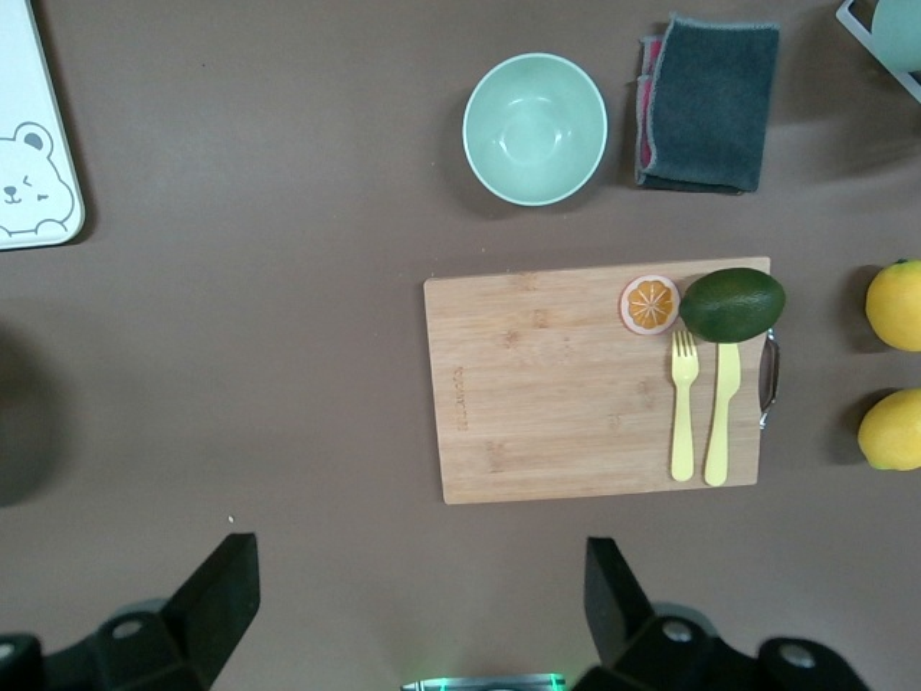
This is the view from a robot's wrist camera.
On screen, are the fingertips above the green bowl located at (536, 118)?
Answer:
No.
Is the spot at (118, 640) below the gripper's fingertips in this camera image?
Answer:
Yes.
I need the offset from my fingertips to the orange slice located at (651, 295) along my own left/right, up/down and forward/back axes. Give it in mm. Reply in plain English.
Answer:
Move 192 mm right, 66 mm up and 373 mm forward.
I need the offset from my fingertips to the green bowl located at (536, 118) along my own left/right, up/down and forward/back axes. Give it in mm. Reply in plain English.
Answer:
Move 78 mm right, 224 mm up and 357 mm forward.
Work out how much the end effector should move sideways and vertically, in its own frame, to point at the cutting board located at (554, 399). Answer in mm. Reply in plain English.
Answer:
The alignment correction needed for the cutting board located at (554, 399) in the gripper frame is 106 mm right and 38 mm down.
